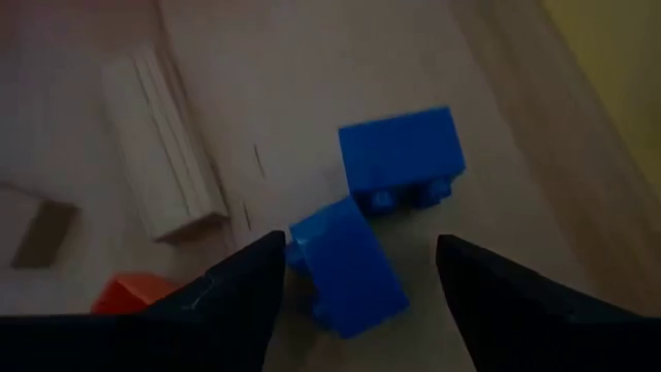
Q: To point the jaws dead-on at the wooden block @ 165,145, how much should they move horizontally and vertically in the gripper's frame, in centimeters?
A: Left: 6.9 centimeters; up: 2.9 centimeters.
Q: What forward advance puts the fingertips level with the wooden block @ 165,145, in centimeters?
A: 1.8 centimeters.
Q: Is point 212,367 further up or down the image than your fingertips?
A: Down.
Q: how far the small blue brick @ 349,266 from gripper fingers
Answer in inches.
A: 1.0 inches.
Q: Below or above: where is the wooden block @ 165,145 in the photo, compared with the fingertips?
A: Above.
